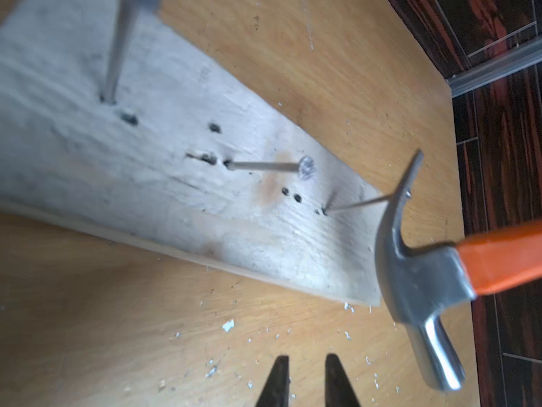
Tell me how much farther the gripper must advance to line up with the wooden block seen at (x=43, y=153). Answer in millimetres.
21 mm

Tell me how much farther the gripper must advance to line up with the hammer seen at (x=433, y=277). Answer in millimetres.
31 mm

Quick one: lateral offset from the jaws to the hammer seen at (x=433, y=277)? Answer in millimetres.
61 mm to the right

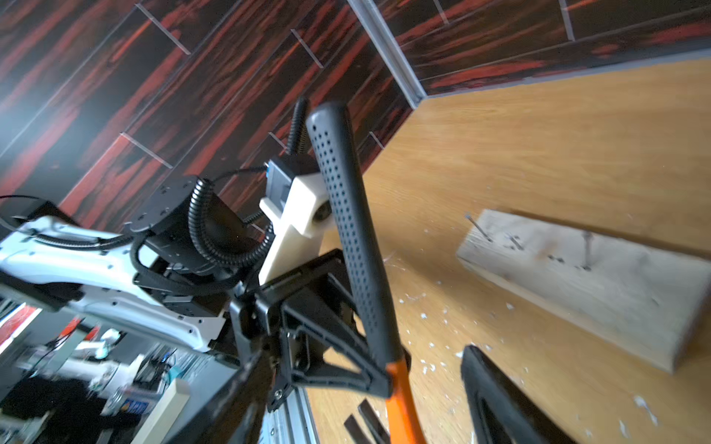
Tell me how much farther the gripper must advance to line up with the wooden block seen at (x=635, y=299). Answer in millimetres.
97 mm

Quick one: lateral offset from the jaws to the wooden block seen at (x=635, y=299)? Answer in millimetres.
228 mm to the right

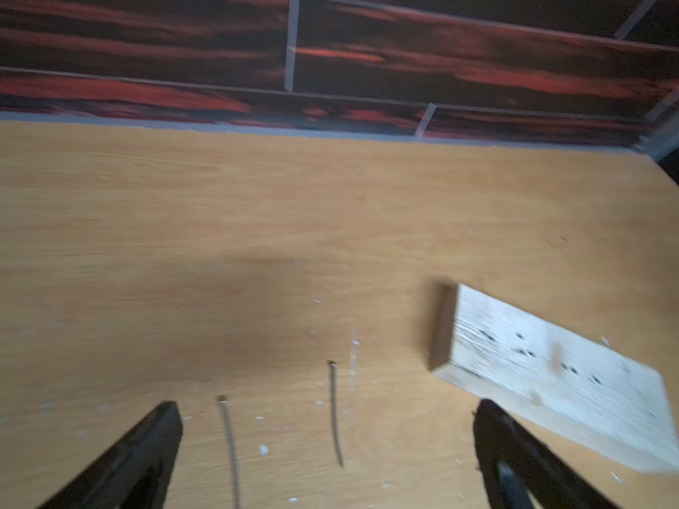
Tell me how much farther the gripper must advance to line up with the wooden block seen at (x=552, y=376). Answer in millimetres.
119 mm

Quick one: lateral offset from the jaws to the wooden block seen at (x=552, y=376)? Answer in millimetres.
200 mm to the right

